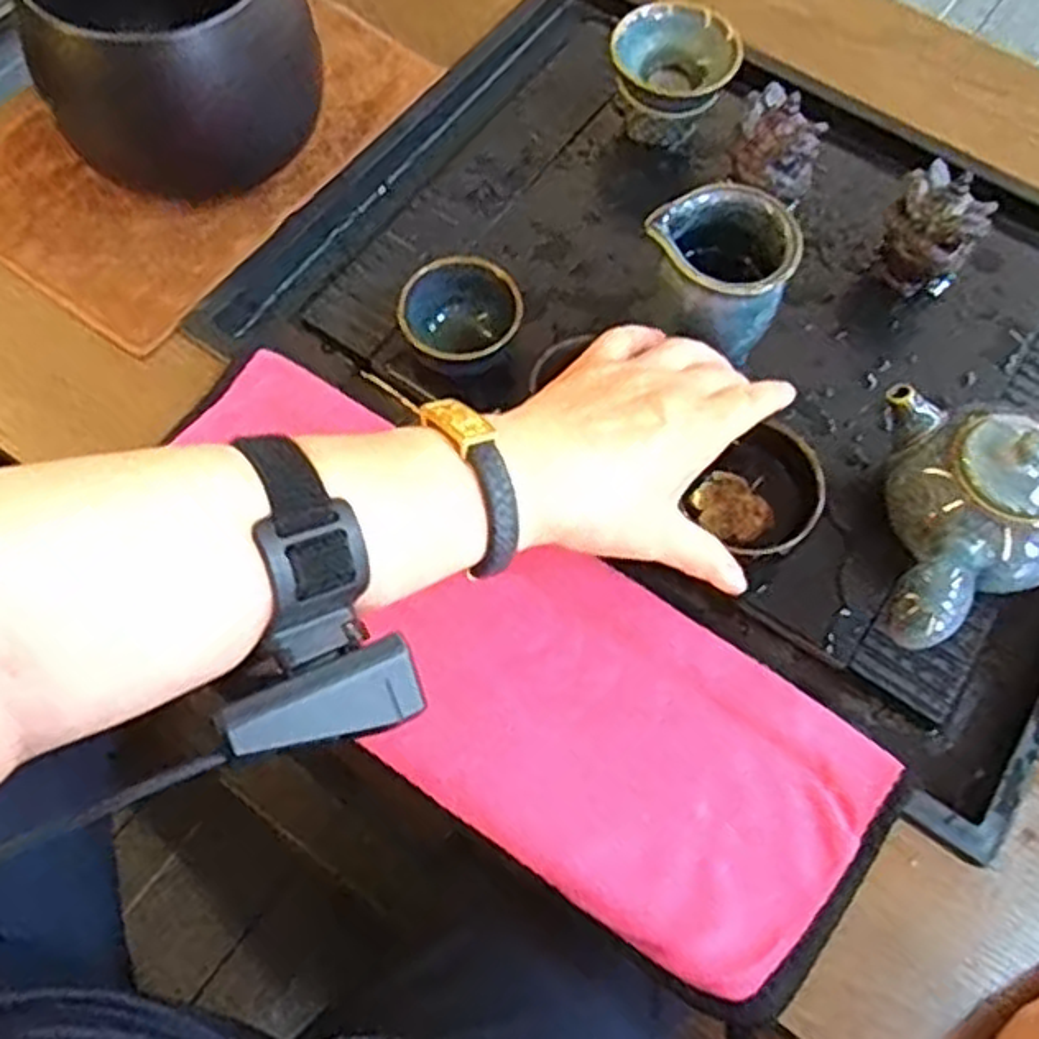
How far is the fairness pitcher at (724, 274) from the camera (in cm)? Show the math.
Opposite edges: (736, 182), (736, 367)
Real size ~ 9.8 cm
Apparent size = 367 - 182 = 185 px
Focal length ~ 940 px
Depth = focal length * real size / apparent size = 940 * 9.8 / 185 = 49.8 cm
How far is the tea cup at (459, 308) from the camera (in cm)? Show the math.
Opposite edges: (395, 314), (524, 314)
Real size ~ 7.0 cm
Apparent size = 524 - 395 = 129 px
Depth = focal length * real size / apparent size = 940 * 7.0 / 129 = 51.0 cm
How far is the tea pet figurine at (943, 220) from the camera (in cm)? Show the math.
Opposite edges: (967, 172), (903, 295)
Real size ~ 7.8 cm
Apparent size = sqrt((967 - 903)**2 + (295 - 172)**2) = 139 px
Depth = focal length * real size / apparent size = 940 * 7.8 / 139 = 52.7 cm
